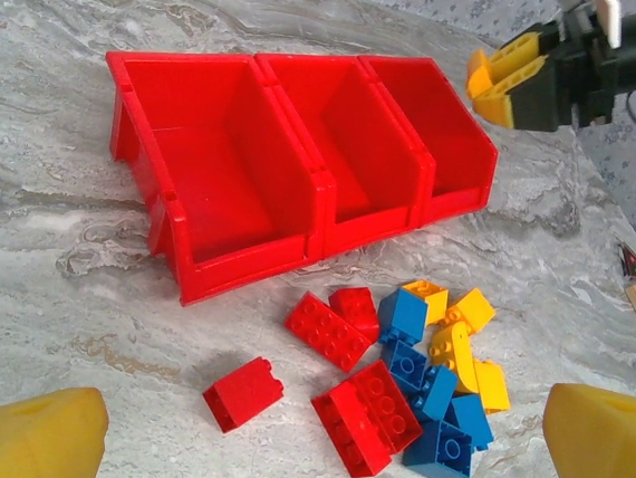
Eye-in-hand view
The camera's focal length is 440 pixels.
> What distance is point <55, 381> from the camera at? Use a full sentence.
The distance between the camera and point <55, 381> comes out to 26.6 cm.
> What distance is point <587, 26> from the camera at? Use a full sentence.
The distance between the camera and point <587, 26> comes out to 33.6 cm.
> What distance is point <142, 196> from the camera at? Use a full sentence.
The distance between the camera and point <142, 196> comes out to 34.1 cm.
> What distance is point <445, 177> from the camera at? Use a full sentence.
The distance between the camera and point <445, 177> comes out to 52.5 cm.
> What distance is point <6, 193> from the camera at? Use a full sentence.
The distance between the camera and point <6, 193> comes out to 30.7 cm.
